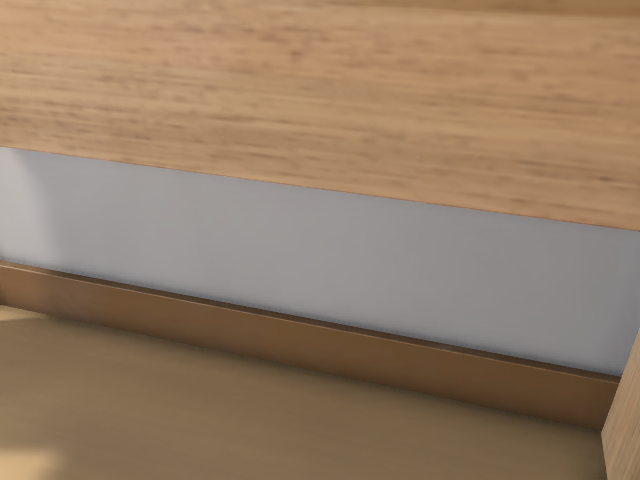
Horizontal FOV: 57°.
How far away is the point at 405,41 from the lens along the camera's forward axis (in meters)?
0.33

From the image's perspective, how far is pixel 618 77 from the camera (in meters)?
0.30

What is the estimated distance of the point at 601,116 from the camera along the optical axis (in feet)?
1.04

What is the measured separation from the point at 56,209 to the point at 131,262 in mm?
108

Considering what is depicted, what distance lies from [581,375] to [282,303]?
0.33 m

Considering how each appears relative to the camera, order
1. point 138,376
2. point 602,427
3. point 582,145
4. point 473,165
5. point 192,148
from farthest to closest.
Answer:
point 138,376, point 602,427, point 192,148, point 473,165, point 582,145

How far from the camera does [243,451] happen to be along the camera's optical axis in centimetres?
60.4

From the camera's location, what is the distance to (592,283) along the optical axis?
1.833 feet

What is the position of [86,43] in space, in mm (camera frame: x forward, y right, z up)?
(383, -151, 127)

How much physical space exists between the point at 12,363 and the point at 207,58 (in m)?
0.53

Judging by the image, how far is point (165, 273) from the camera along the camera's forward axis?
70.9 cm

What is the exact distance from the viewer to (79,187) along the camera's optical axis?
2.227 feet

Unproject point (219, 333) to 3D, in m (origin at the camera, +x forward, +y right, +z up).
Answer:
(0.717, -0.122, -0.113)

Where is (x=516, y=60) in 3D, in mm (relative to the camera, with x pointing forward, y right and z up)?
(315, 105, 95)

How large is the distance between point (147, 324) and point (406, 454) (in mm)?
355

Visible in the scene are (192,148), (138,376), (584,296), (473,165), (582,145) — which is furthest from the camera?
(138,376)

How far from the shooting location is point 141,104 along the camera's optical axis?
1.292 feet

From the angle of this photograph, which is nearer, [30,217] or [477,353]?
[477,353]

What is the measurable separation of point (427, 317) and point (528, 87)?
0.35m

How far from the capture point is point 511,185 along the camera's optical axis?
13.78 inches

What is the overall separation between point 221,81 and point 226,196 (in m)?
0.27

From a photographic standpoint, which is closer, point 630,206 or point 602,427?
point 630,206

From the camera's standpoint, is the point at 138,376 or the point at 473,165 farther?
the point at 138,376
